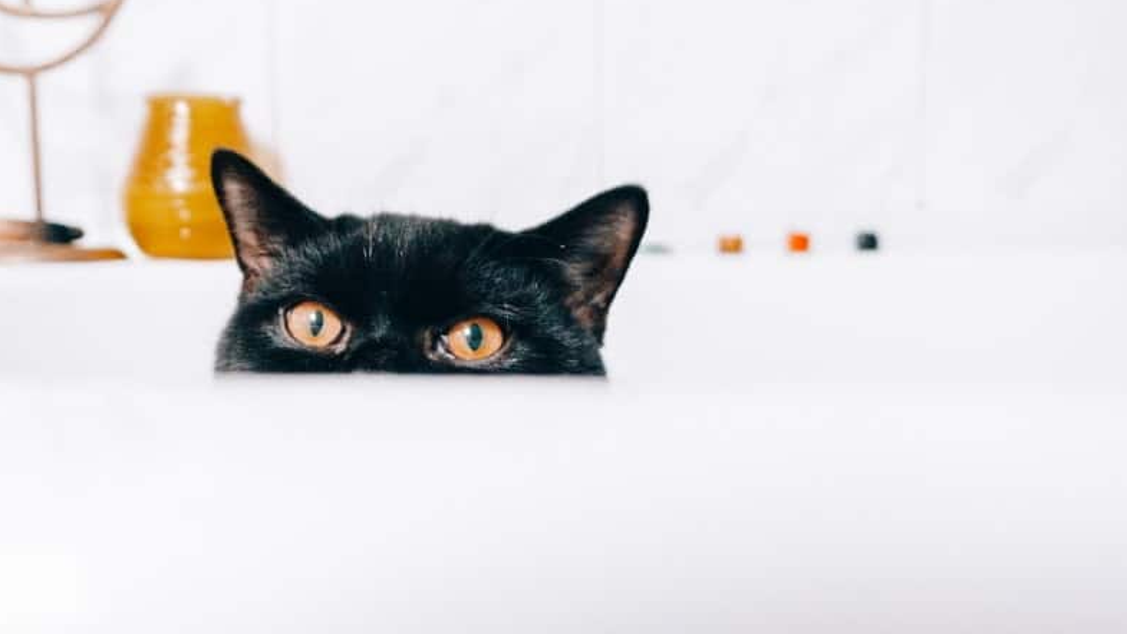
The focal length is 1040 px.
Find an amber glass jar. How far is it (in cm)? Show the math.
Location: (183, 177)
Endpoints: (168, 256), (194, 93)
Apparent span = sqrt((194 - 168)^2 + (256 - 93)^2) = 165 px
Actual span ≈ 8.8 cm
Depth = focal length * actual span / apparent span = 1040 * 8.8 / 165 = 55.5 cm
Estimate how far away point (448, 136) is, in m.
0.629
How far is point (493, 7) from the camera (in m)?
0.618
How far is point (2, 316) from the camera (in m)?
0.496
